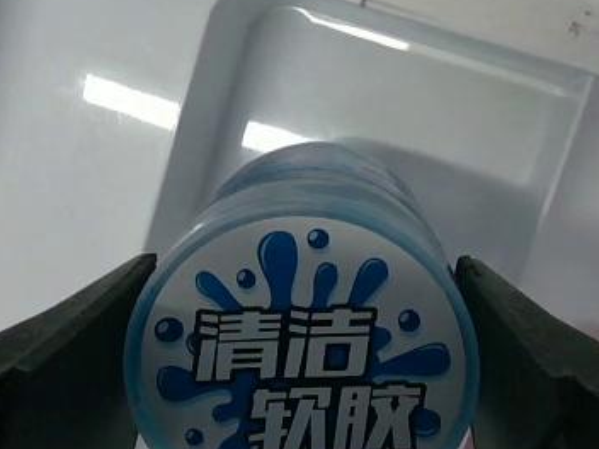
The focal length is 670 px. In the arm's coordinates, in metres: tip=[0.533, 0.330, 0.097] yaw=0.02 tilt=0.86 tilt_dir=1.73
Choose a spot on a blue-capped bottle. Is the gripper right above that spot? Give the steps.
Blue-capped bottle: at (302, 349)
Where the gripper would land: (306, 273)
Gap right in the picture: about 0.007 m
Gap up in the picture: about -0.007 m
Picture right, in the arm's axes = (cos(yaw), sin(yaw)) = (cos(0.02), sin(0.02)) = (1.000, 0.020)
Picture up, in the arm's axes = (-sin(yaw), cos(yaw)) = (-0.020, 1.000)
Move = gap right * picture right + gap up * picture up = 0.007 * (1.000, 0.020) + (-0.007) * (-0.020, 1.000) = (0.007, -0.007) m
Target = tip + move = (0.533, 0.330) + (0.007, -0.007) = (0.540, 0.323) m
Length of the move = sqrt(0.007^2 + (-0.007)^2) = 0.010 m
Lined up (within 0.02 m)? 0.010 < 0.02, so yes
